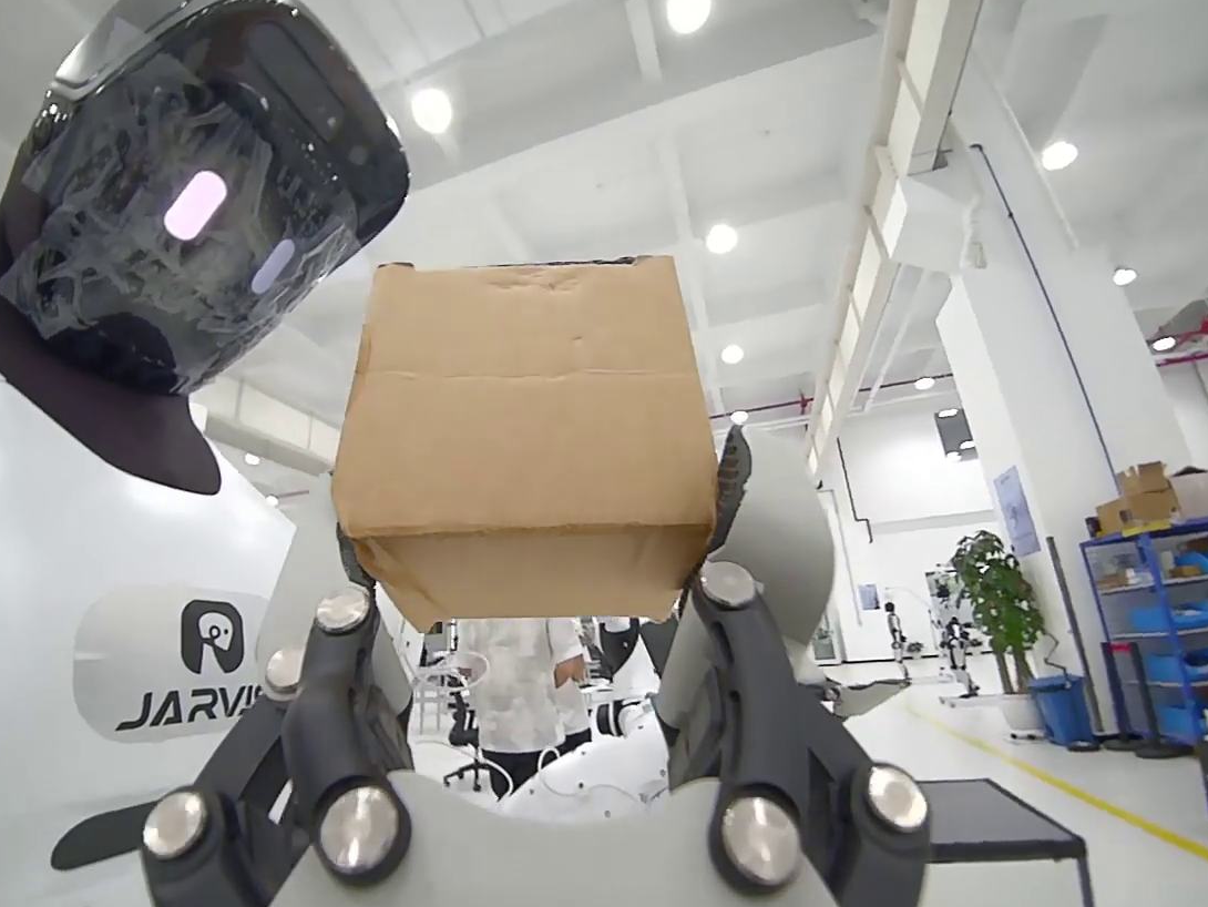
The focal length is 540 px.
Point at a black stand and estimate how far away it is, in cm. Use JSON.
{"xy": [1003, 826], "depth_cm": 74.6}
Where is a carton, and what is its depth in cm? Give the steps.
Pixel: (521, 450)
Edges: (338, 449), (712, 436)
Apparent span = √((712 - 338)² + (449 - 436)²) = 374 px
Actual span ≈ 7.3 cm
Depth = focal length · actual span / apparent span = 540 · 7.3 / 374 = 10.5 cm
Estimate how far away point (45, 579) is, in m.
0.186
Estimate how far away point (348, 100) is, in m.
0.295
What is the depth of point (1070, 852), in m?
0.663
